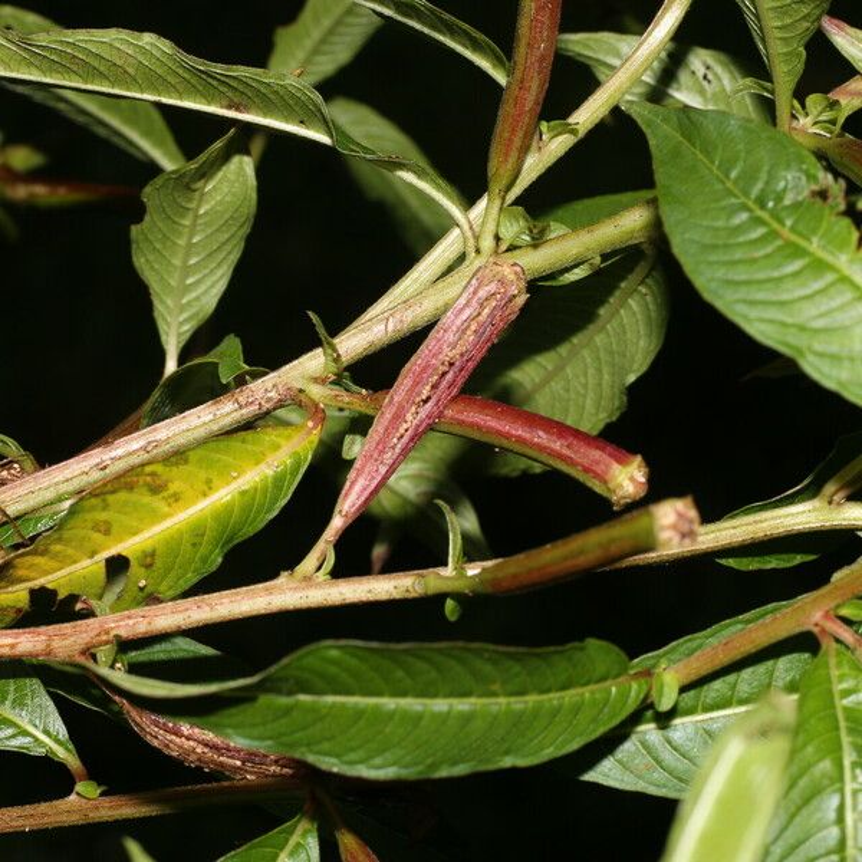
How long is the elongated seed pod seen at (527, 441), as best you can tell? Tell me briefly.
I make the elongated seed pod seen at (527, 441) about 4.2 cm.
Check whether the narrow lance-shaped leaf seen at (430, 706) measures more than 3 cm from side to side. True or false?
False.
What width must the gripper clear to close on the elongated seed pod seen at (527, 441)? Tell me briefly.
0.5 cm or so.
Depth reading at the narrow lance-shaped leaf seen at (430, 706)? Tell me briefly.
Close to 22.3 cm.
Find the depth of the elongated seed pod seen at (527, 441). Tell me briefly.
Maybe 24.1 cm.
